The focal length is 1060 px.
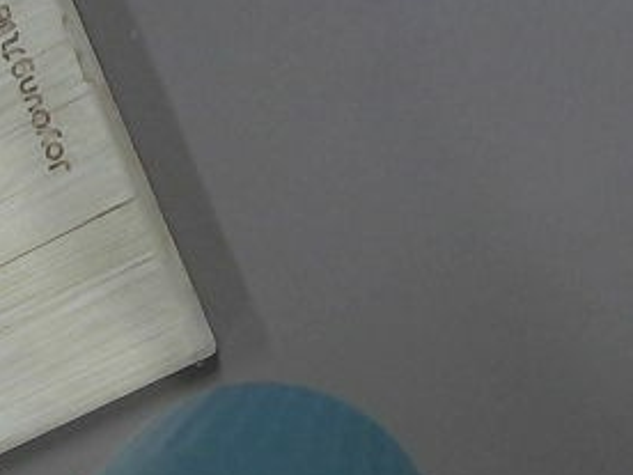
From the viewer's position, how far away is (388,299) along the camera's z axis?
389mm

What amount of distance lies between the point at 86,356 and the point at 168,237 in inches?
2.13

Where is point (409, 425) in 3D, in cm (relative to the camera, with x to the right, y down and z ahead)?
(3.4, 6.8, 38.7)

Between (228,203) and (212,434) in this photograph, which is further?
(228,203)

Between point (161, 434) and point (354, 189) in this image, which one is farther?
point (354, 189)

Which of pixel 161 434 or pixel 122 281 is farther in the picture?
pixel 122 281

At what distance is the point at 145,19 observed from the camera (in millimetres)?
418

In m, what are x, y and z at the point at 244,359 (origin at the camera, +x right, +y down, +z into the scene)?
(-0.027, 0.046, 0.405)

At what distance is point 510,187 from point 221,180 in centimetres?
11.1

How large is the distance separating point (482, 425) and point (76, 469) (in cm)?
16.2

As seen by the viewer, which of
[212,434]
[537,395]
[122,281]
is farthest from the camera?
[122,281]

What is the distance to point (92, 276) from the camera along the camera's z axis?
0.405 m

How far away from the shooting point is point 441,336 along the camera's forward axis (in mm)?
383

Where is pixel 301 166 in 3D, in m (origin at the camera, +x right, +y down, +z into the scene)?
(-0.006, -0.027, 0.399)

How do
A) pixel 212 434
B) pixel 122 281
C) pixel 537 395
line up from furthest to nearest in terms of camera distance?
pixel 122 281
pixel 537 395
pixel 212 434

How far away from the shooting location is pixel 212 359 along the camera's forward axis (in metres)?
0.410

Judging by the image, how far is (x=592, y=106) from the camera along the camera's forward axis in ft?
1.203

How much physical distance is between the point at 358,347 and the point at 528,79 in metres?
0.116

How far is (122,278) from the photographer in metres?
0.402

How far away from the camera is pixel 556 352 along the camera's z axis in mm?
371

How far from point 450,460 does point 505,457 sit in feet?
0.065

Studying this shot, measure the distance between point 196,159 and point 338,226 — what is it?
2.47 inches

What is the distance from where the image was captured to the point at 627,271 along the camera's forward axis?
1.192 ft
